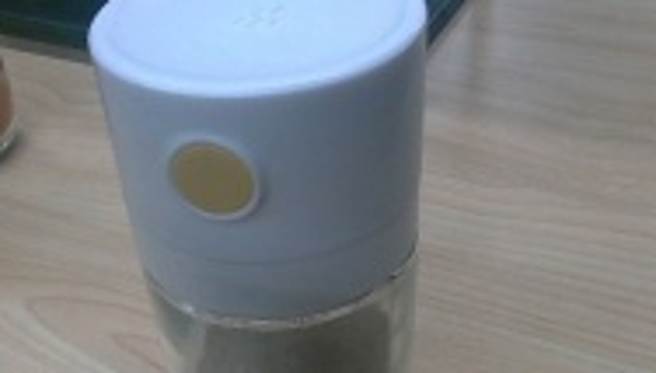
Of the spot at pixel (29, 217) and the spot at pixel (511, 81), which lies nearer to the camera?

the spot at pixel (29, 217)

Of the spot at pixel (22, 85) and the spot at pixel (640, 186), which lies nearer to the camera?

the spot at pixel (640, 186)

Of the spot at pixel (47, 47) and the spot at pixel (277, 203), which lies nearer to the camera?

the spot at pixel (277, 203)

From the camera, how far is the spot at pixel (148, 172) (centimeters)?

12.5 cm

Not the pixel distance, the real one: how far is the spot at pixel (511, 81) from the spot at pixel (22, 85) (centimeters)?

26.3 cm

Say how far the spot at pixel (47, 47) is from the spot at pixel (640, 186). Answer in centimeters.

33.9 cm

Any idea how far the spot at pixel (148, 172) is from the spot at pixel (29, 217) (centimeters)?

21.5 cm

